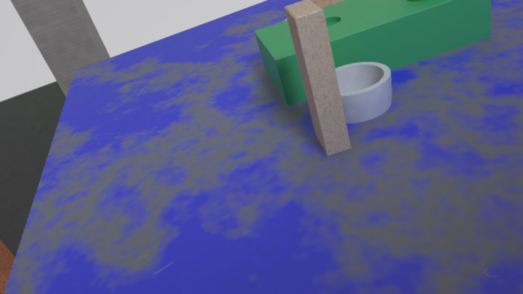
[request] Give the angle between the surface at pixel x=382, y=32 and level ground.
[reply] approximately 90°
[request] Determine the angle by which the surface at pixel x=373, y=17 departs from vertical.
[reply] approximately 90°
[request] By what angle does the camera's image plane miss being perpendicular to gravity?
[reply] approximately 60°
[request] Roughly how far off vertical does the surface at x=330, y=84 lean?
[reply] approximately 0°
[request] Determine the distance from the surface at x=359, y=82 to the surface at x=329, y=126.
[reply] approximately 8.6 cm
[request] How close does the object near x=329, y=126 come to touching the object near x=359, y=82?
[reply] approximately 0.4 cm
